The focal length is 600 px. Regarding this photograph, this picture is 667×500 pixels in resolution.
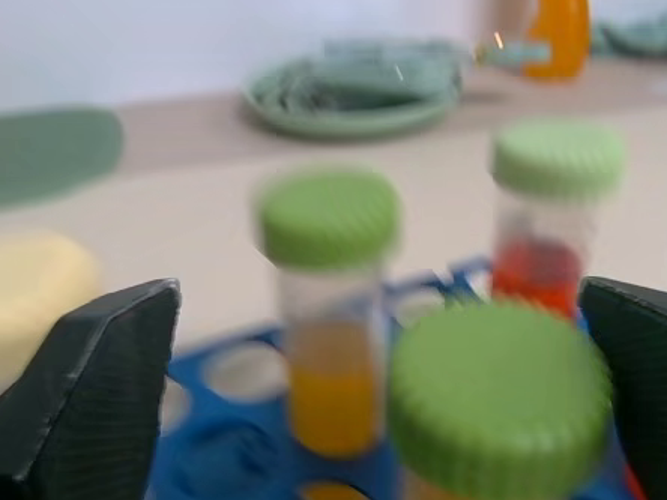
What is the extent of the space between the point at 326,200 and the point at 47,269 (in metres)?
0.061

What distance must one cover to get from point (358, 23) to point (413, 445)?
574 mm

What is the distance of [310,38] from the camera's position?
0.588 m

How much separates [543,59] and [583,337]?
1.509ft

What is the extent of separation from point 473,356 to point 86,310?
54 millimetres

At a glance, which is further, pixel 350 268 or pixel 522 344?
pixel 350 268

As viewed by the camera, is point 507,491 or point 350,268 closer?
point 507,491

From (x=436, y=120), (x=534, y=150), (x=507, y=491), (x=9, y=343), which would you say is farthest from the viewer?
(x=436, y=120)

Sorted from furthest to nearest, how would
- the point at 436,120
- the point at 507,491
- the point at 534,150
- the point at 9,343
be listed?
the point at 436,120 > the point at 534,150 > the point at 9,343 > the point at 507,491

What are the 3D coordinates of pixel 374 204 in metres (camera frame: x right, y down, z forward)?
(0.009, -0.010, 0.130)

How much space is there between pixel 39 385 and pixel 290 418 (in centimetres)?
10.6

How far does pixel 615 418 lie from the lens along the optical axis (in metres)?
0.091

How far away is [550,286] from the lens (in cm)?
17.0

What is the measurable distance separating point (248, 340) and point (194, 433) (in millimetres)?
44

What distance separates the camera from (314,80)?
485 mm

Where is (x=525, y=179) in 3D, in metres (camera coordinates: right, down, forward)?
(0.049, -0.018, 0.152)

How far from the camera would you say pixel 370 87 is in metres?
0.466

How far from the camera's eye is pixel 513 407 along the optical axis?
0.076 meters

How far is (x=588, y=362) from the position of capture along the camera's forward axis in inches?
3.25

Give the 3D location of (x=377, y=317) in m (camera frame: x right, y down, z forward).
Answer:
(0.010, 0.016, 0.142)

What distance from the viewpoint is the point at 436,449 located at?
76 millimetres

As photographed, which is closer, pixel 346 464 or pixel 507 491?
pixel 507 491

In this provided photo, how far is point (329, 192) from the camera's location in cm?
13.6
